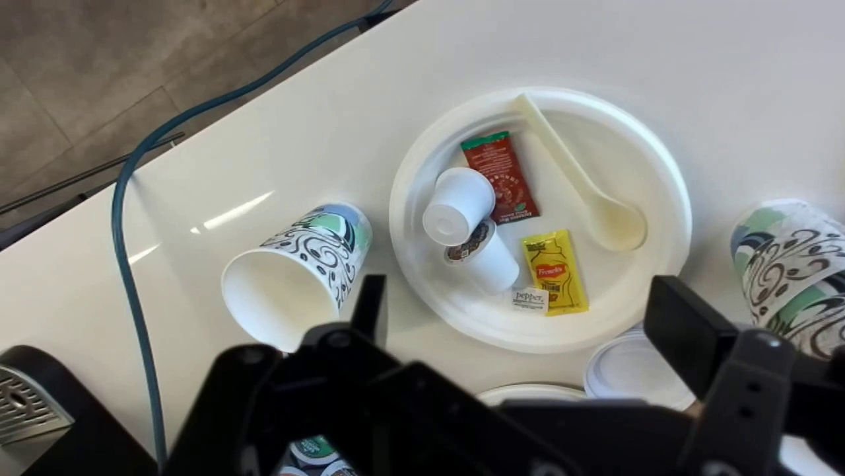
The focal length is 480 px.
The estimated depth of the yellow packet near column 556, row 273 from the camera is 40.1 centimeters.
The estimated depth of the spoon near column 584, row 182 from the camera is 35.5 centimeters.
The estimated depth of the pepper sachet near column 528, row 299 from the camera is 42.0 centimeters.
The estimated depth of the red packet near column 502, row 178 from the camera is 37.0 centimeters.
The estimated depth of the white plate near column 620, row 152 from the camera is 34.1 centimeters.
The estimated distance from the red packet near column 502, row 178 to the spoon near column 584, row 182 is 6.0 centimeters.
